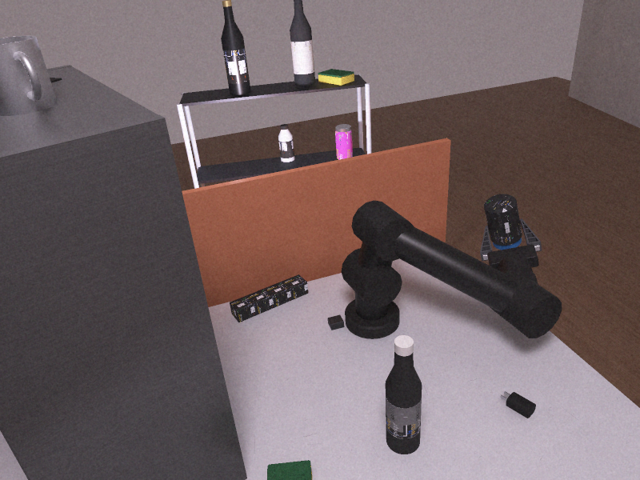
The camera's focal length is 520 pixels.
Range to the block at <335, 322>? Roughly 119.4 cm
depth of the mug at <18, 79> Roughly 61.5 cm
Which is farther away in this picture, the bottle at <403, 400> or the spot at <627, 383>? The spot at <627, 383>
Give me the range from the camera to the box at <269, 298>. Roughly 127.0 cm
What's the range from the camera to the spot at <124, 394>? Roughly 67.3 cm
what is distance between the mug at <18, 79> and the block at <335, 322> Roughly 79.9 cm
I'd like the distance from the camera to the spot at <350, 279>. Roughly 113.8 cm
